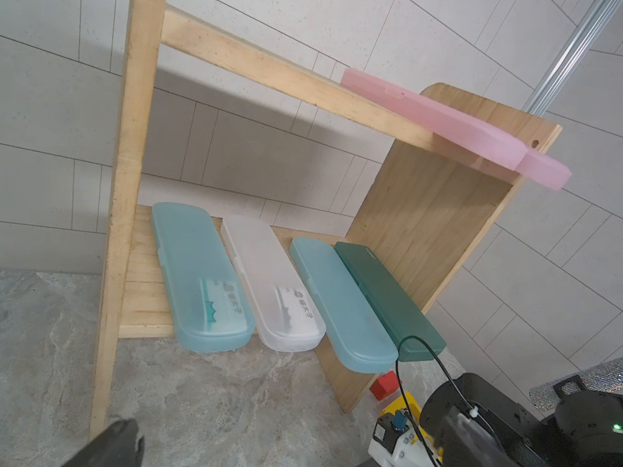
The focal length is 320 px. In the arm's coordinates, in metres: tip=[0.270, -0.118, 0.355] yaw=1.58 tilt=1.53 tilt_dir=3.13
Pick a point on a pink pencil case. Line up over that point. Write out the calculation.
Pink pencil case: pixel (470, 132)
Where the gripper would land: below the image
Error right in the image ≈ 0.112 m
Error up in the image ≈ 0.193 m
Image right, in the arm's axes = (cos(yaw), sin(yaw)) = (cos(1.58), sin(1.58)) = (-0.009, 1.000)
Image up, in the arm's axes = (-sin(yaw), cos(yaw)) = (-1.000, -0.009)
Move = error right * image right + error up * image up = 0.112 * (-0.009, 1.000) + 0.193 * (-1.000, -0.009) = (-0.194, 0.110) m
Goal = tip + move = (0.270, -0.118) + (-0.194, 0.110) = (0.076, -0.008) m
Length of the move = sqrt((-0.194)^2 + 0.110^2) = 0.223 m
Lined up before the move (within 0.02 m)? 0.223 >= 0.02, so no
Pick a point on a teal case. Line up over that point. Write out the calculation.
Teal case: pixel (209, 307)
Where the gripper would land: below the image
Error right in the image ≈ -0.034 m
Error up in the image ≈ 0.171 m
Image right, in the arm's axes = (cos(yaw), sin(yaw)) = (cos(1.58), sin(1.58)) = (-0.009, 1.000)
Image up, in the arm's axes = (-sin(yaw), cos(yaw)) = (-1.000, -0.009)
Move = error right * image right + error up * image up = -0.034 * (-0.009, 1.000) + 0.171 * (-1.000, -0.009) = (-0.171, -0.036) m
Goal = tip + move = (0.270, -0.118) + (-0.171, -0.036) = (0.099, -0.154) m
Length of the move = sqrt((-0.171)^2 + (-0.036)^2) = 0.175 m
Lined up before the move (within 0.02 m)? 0.175 >= 0.02, so no
